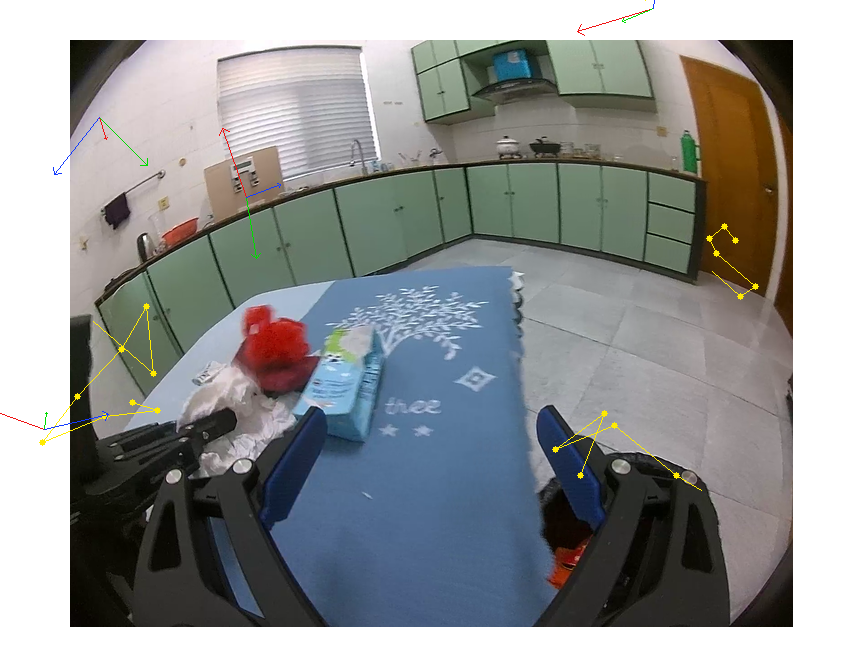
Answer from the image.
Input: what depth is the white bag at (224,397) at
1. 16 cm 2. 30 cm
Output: 1
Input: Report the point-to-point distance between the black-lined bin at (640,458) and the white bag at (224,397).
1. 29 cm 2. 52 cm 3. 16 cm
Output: 2
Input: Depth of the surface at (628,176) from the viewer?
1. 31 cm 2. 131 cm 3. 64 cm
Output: 2
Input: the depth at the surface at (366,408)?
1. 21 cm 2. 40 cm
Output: 1
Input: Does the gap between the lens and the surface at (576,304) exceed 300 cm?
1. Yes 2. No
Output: 2
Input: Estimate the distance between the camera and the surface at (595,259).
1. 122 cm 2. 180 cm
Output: 2
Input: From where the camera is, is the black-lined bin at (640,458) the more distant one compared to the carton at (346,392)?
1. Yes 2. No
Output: 1
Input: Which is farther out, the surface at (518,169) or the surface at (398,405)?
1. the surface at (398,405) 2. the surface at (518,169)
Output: 2
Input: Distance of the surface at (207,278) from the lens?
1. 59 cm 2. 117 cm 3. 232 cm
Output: 2
